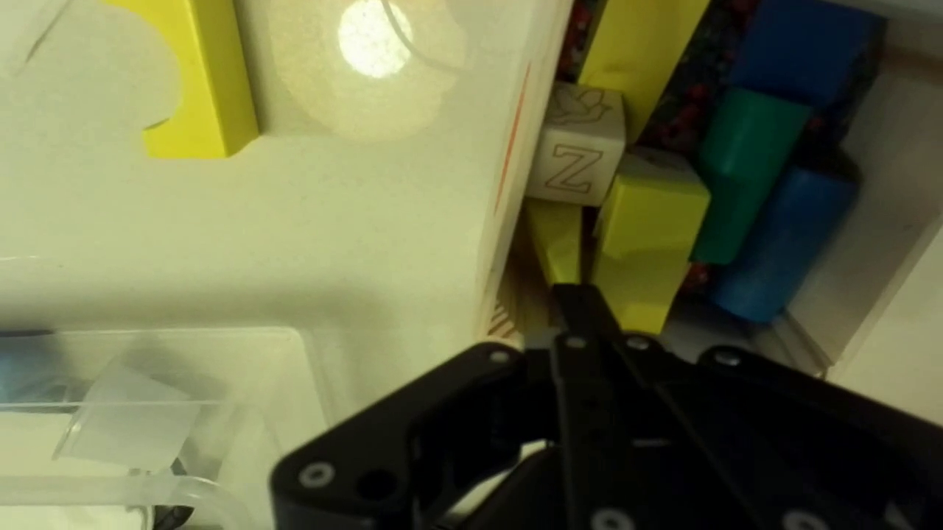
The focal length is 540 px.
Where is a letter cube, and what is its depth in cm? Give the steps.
Position in the image: (576, 157)
Endpoints: (567, 203), (595, 88)
Span in the image = √((595 - 567)² + (203 - 88)²) = 118 px
True span ≈ 4.0 cm
Depth = focal length × true span / span in the image = 540 × 4.0 / 118 = 18.3 cm
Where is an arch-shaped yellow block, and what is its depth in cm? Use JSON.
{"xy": [211, 82], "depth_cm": 18.1}
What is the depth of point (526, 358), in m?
0.128
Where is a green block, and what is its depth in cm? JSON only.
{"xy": [747, 173], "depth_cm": 18.3}
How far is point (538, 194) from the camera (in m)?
0.175
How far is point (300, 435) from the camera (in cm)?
29.9
